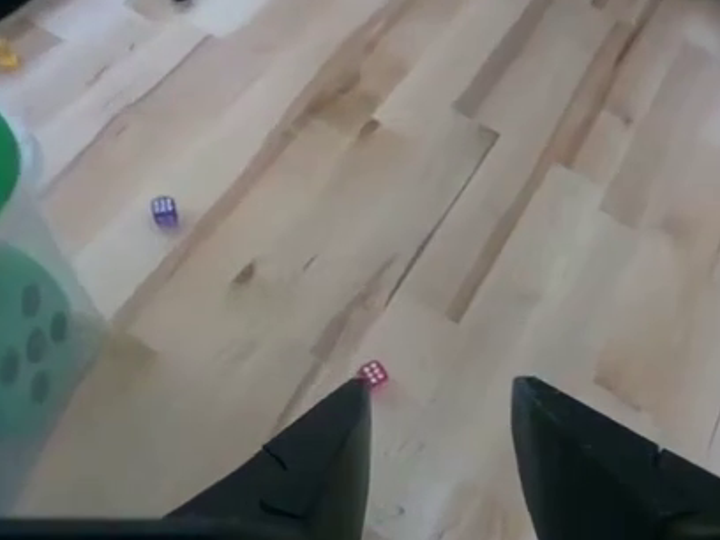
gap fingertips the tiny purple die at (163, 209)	29.9cm.
